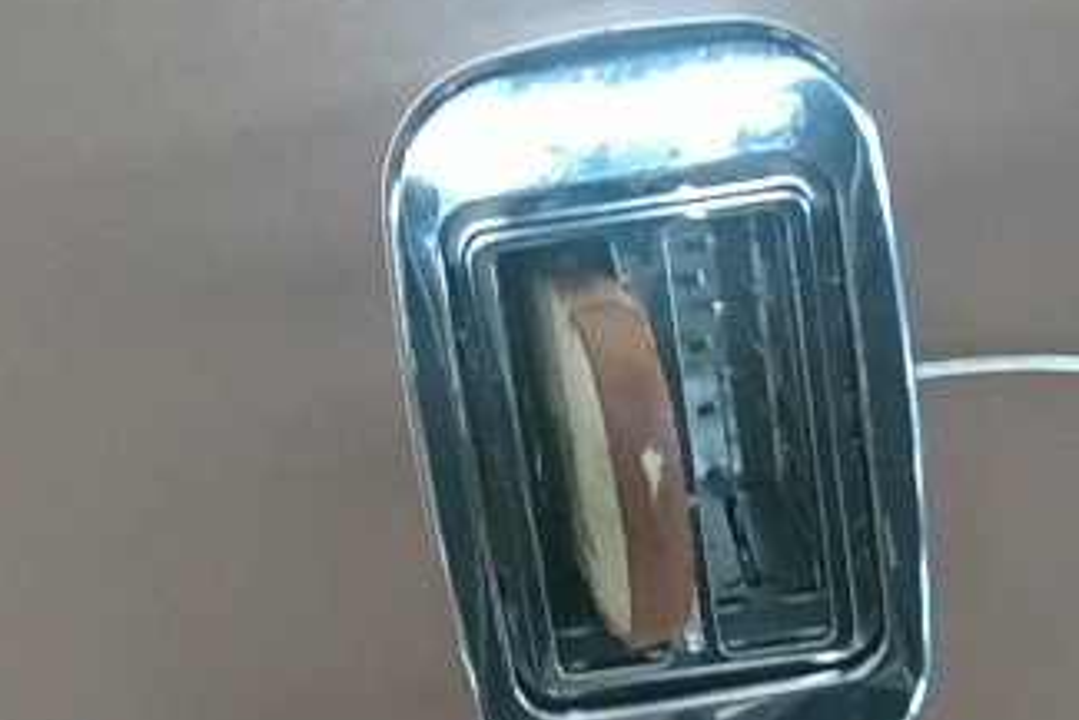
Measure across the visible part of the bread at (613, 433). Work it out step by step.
Actual size ≈ 10.8 cm
Edges: (585, 277), (653, 645)
Size in the image = √((653 − 585)² + (645 − 277)²) = 374 px
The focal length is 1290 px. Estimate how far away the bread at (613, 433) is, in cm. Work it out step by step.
Depth = focal length × actual size ÷ size in the image = 1290 × 10.8 ÷ 374 = 37.3 cm
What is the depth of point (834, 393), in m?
0.404
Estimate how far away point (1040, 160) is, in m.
0.560
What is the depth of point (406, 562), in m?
0.593
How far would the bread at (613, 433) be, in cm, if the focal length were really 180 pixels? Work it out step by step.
Depth = focal length × actual size ÷ size in the image = 180 × 10.8 ÷ 374 = 5.2 cm
